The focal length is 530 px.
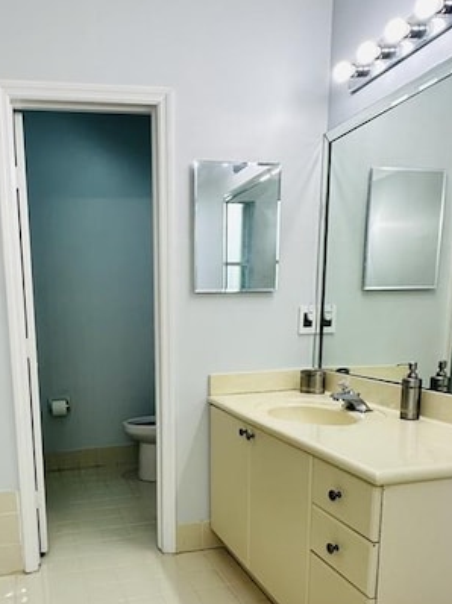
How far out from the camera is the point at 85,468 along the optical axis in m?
3.67

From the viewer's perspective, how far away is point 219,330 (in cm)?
244

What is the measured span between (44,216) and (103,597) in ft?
8.52

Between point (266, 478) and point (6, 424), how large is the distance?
1111 mm

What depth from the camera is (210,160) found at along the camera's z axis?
8.00ft

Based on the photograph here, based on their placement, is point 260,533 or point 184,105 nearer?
point 260,533

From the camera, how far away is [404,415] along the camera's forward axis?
1963 millimetres

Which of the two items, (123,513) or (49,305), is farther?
(49,305)

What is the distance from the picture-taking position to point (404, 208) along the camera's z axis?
2233 millimetres

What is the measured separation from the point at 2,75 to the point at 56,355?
200cm

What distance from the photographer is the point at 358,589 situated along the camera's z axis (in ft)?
4.44

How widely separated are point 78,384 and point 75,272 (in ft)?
2.64

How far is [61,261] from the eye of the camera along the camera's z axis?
3.69m

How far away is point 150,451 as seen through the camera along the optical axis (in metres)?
3.36

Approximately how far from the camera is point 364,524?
1344 millimetres

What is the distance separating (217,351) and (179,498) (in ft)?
2.37

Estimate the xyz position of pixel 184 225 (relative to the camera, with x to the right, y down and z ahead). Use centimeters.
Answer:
(-20, -30, 239)

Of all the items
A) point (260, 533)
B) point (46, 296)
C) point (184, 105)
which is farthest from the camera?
point (46, 296)

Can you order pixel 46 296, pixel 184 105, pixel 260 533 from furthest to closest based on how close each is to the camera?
pixel 46 296 → pixel 184 105 → pixel 260 533

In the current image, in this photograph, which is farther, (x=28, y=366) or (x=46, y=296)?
(x=46, y=296)

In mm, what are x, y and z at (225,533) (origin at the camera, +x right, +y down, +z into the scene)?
(-3, 1052, 2253)

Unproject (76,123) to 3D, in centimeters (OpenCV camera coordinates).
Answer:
(-105, -115, 376)

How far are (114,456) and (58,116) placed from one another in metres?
2.40
